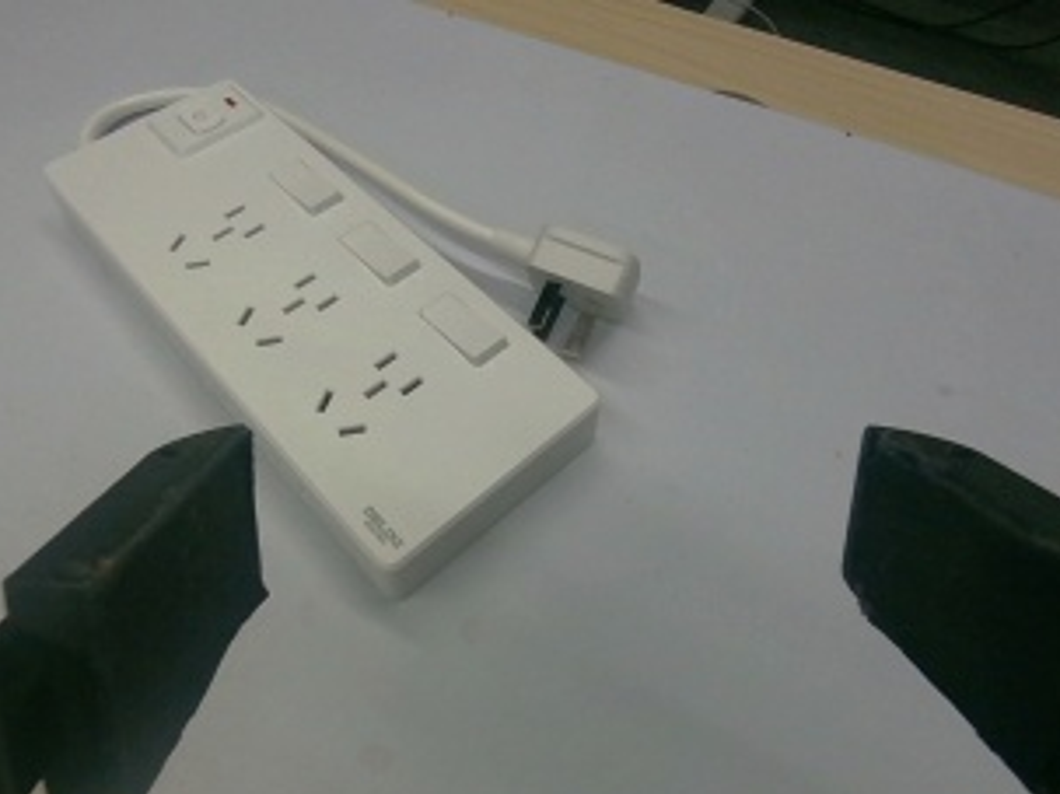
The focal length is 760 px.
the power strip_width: 85 mm
